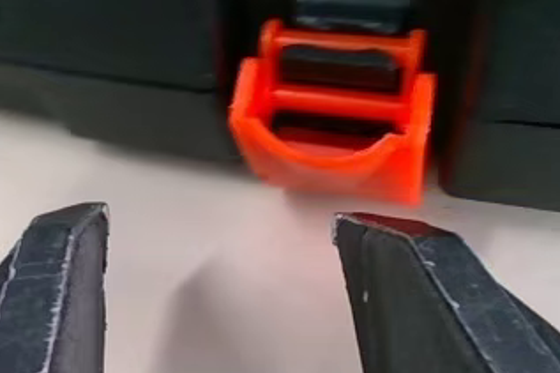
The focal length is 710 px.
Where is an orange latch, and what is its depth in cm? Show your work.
Location: (347, 128)
Edges: (236, 93), (430, 119)
Span in the image = sqrt((430 - 236)**2 + (119 - 93)**2) = 196 px
Actual span ~ 2.8 cm
Distance from the camera = focal length * actual span / span in the image = 710 * 2.8 / 196 = 10.1 cm
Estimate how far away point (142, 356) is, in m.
0.122
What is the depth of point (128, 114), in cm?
13.1
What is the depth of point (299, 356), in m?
0.116
